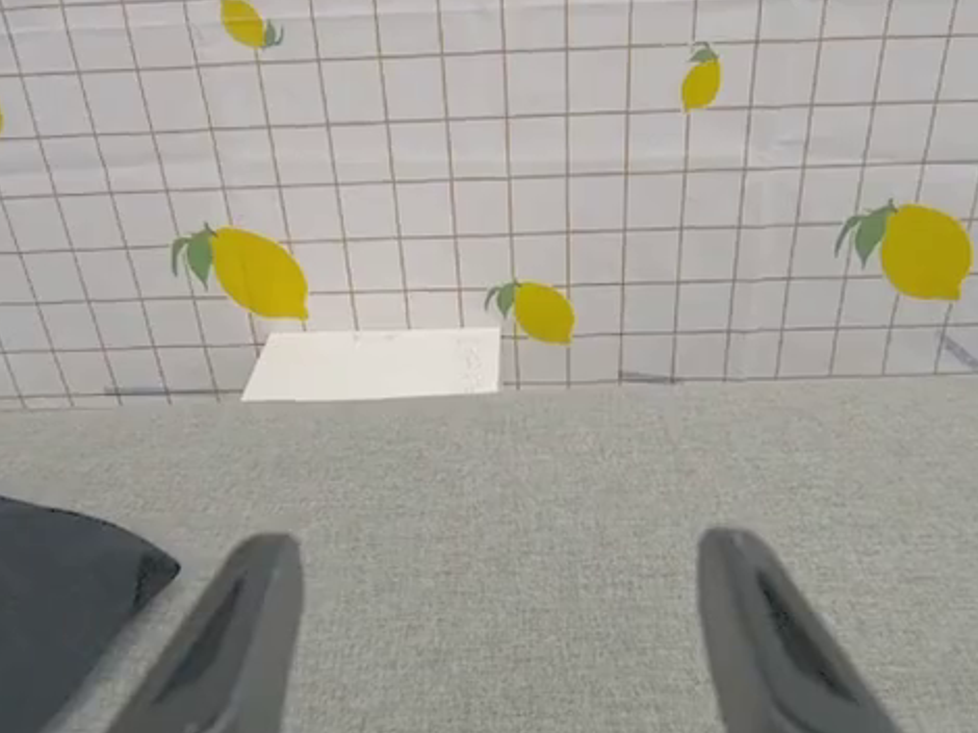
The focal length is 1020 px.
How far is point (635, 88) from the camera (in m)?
0.82
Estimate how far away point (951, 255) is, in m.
0.88
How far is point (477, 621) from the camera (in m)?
0.31
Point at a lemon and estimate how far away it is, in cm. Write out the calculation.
Position in the image: (263, 282)
Edge pixels: (191, 235), (307, 304)
Size in pixels = √((307 - 191)² + (304 - 235)²) = 135 px
Actual size ≈ 11.9 cm
Depth = focal length × actual size / size in pixels = 1020 × 11.9 / 135 = 89.9 cm
